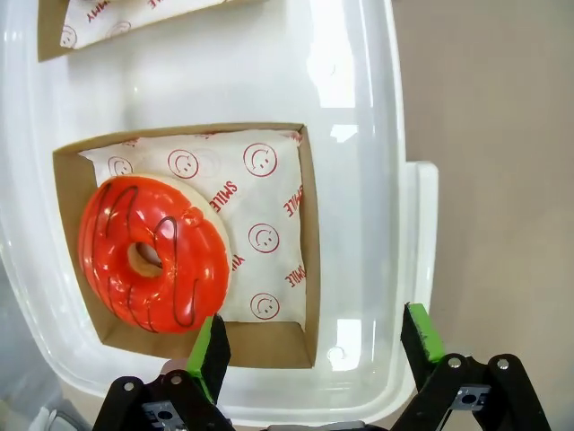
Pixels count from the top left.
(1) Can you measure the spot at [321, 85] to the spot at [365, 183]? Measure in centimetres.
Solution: 5.7 centimetres
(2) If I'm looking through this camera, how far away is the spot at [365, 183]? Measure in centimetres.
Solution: 16.9 centimetres
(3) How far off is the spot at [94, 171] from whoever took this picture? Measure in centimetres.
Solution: 17.1 centimetres
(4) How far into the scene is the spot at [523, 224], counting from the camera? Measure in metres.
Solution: 0.178 metres
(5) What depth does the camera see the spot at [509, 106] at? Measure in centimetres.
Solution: 15.8 centimetres
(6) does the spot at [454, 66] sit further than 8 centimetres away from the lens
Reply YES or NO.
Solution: YES
